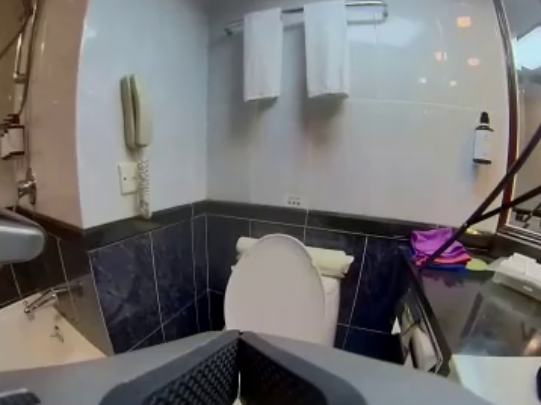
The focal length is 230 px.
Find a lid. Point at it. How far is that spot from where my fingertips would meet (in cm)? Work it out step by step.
Where the fingertips would meet: at (227, 327), depth ≈ 10.7 cm
Lid: at (275, 295), depth ≈ 73.1 cm
Forward = object depth - fingertip depth = 73.1 - 10.7 = 62.4 cm
Right of the fingertips ≈ 12.0 cm
Down from the fingertips ≈ 19.7 cm
Total distance = sqrt(forward^2 + right^2 + down^2) = sqrt(62.4^2 + 12.0^2 + 19.7^2) = 66.5 cm
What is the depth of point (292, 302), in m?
0.705
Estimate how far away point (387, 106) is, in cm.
64.2
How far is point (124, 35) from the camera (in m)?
0.528
